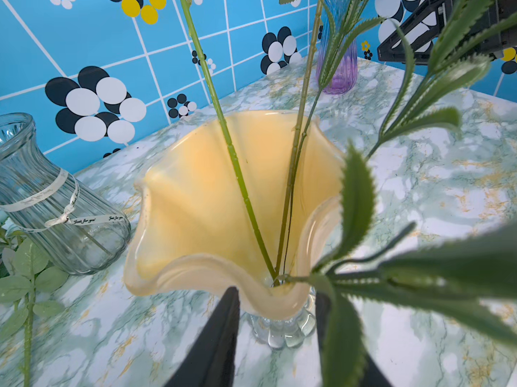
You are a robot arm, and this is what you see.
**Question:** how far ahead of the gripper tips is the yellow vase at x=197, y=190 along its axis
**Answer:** 99 mm

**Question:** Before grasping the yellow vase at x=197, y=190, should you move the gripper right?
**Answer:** no

